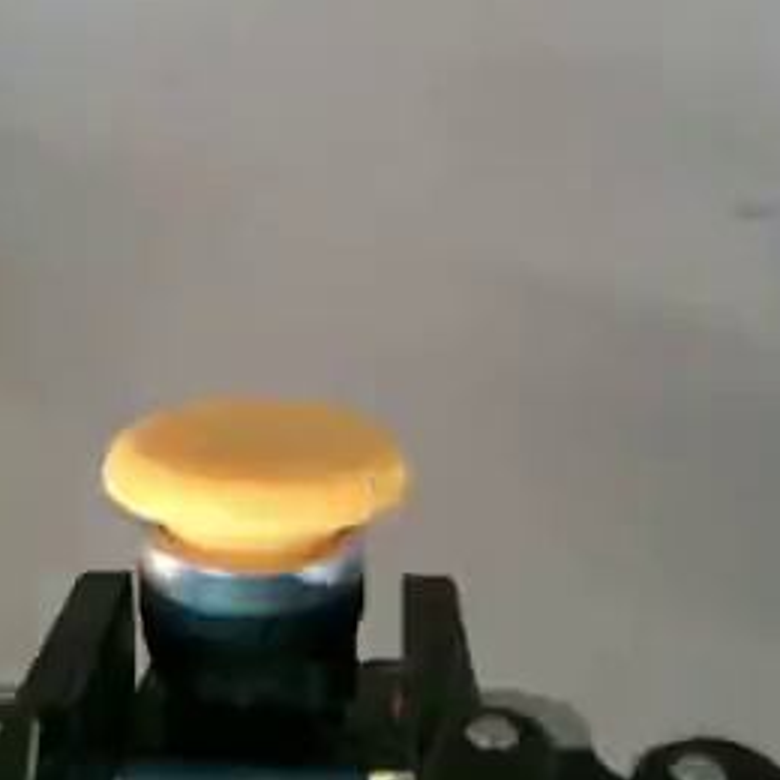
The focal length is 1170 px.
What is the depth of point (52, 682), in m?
0.119
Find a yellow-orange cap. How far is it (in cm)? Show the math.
Pixel: (250, 478)
Edges: (106, 484), (406, 484)
Span in the image = 406 − 106 = 300 px
Real span ≈ 3.6 cm
Distance = focal length × real span / span in the image = 1170 × 3.6 / 300 = 14.0 cm
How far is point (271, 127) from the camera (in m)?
0.321
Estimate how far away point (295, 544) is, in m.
0.132
